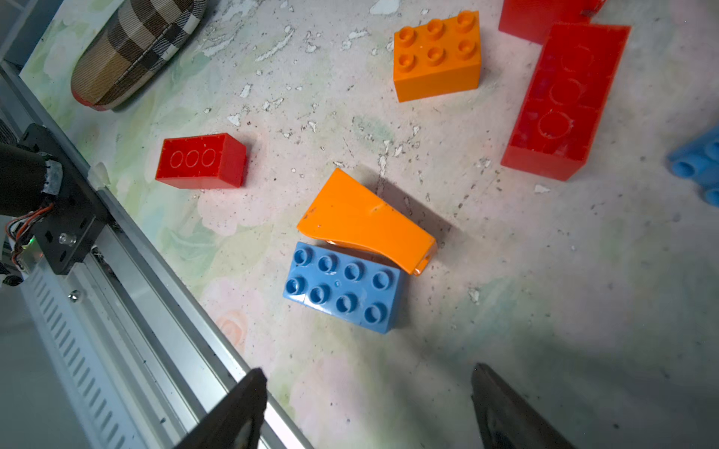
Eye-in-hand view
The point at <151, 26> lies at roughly 219mm from the camera.
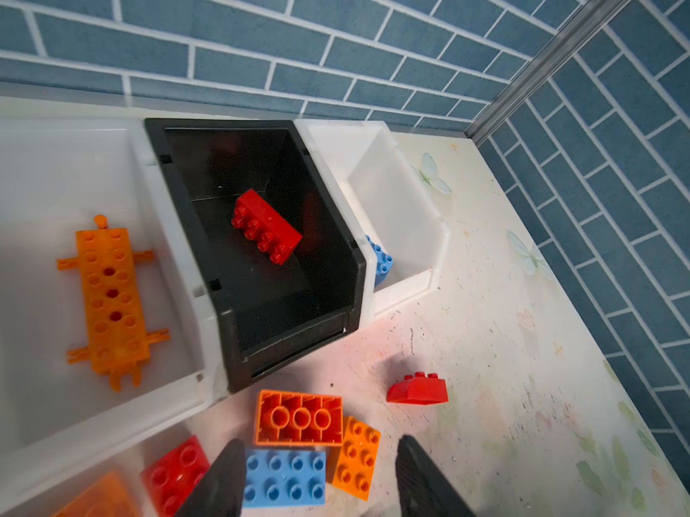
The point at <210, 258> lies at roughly 171mm from the camera.
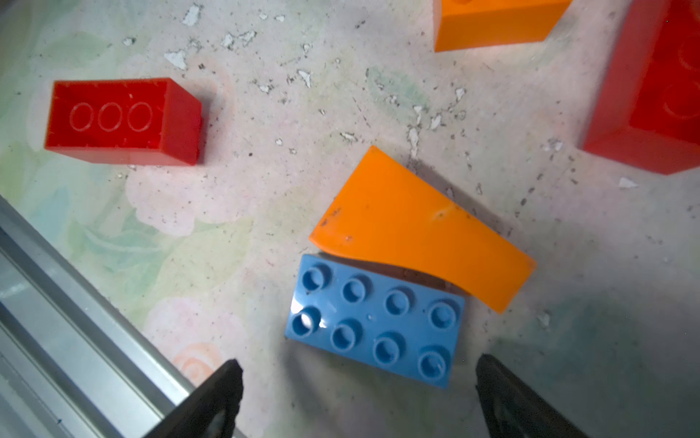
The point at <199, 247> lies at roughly 127mm from the camera.
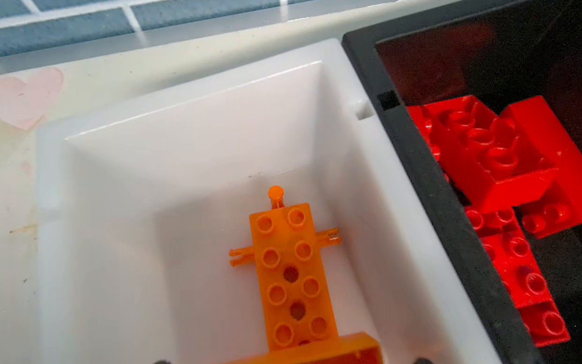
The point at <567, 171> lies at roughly 153mm from the camera.
